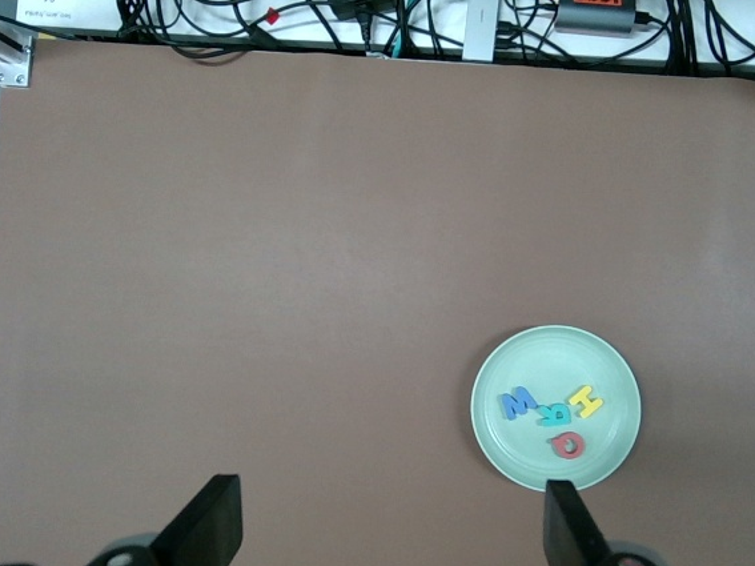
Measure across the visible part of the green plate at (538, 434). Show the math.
Real size ≈ 19.8 cm
Edge pixels: (472, 408), (639, 408)
Apparent size = 639 - 472 = 167 px
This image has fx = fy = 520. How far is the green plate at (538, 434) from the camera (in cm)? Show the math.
Depth = focal length * real size / apparent size = 520 * 19.8 / 167 = 61.7 cm
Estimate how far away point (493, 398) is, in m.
0.639
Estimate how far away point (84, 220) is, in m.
0.693
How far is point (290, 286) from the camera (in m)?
0.668
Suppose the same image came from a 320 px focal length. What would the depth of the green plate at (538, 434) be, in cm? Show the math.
Depth = focal length * real size / apparent size = 320 * 19.8 / 167 = 37.9 cm
